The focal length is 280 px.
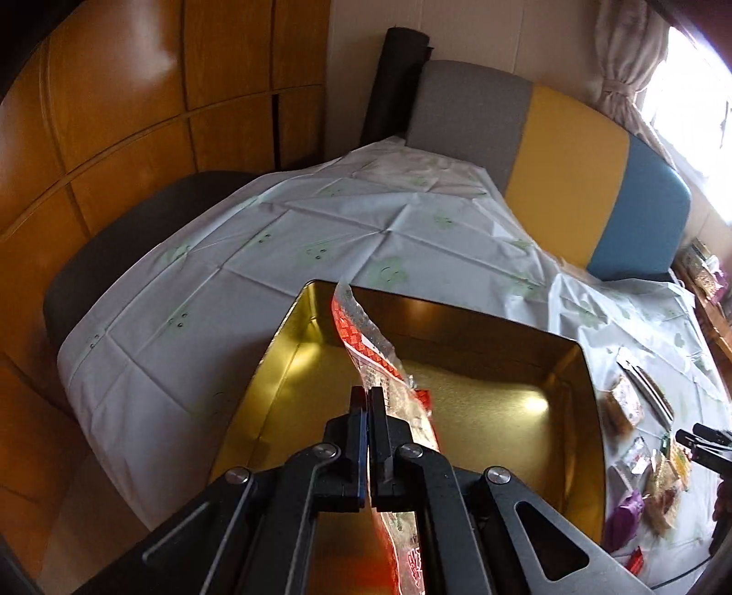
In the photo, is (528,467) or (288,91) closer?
(528,467)

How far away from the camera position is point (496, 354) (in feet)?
0.845

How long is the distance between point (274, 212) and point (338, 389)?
1.059 feet

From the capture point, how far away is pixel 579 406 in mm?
196

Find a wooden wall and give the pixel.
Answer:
[115,115]

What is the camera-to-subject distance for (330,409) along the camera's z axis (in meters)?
0.220

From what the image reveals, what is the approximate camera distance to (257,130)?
2.604 feet

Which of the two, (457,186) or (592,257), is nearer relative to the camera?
(457,186)

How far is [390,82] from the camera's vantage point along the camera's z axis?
0.748 meters

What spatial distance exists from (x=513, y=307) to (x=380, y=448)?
0.293 m

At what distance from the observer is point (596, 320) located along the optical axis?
1.009ft

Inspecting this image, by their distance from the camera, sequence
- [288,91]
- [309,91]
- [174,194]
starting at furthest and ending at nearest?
1. [309,91]
2. [288,91]
3. [174,194]

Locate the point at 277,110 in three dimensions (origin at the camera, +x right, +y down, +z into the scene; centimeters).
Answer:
(-33.0, -80.0, 82.2)

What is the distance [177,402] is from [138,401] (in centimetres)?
4.9

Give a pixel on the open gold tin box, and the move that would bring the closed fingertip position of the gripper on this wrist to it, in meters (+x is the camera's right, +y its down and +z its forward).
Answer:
(494, 412), offset (0.118, 0.049, 0.093)

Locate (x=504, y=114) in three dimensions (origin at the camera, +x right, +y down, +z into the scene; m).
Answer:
(0.443, -0.645, 0.627)

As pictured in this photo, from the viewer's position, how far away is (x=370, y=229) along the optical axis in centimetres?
39.1

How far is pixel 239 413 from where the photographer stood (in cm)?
16.2

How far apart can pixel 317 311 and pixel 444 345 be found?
126 mm
